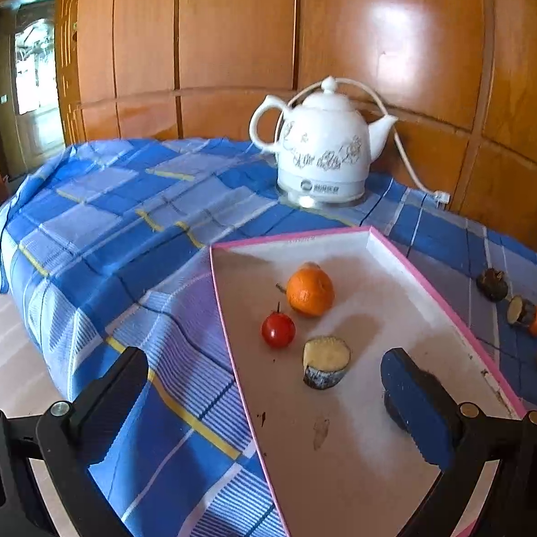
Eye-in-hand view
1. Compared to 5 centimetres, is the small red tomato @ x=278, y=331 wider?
nope
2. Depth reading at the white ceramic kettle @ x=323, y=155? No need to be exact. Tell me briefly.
The white ceramic kettle @ x=323, y=155 sits about 36 centimetres away.
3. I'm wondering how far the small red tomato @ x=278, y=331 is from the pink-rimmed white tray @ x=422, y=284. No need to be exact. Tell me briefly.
That's roughly 15 centimetres.
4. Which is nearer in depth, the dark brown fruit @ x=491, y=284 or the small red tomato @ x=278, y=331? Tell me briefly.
Pretty sure it's the small red tomato.
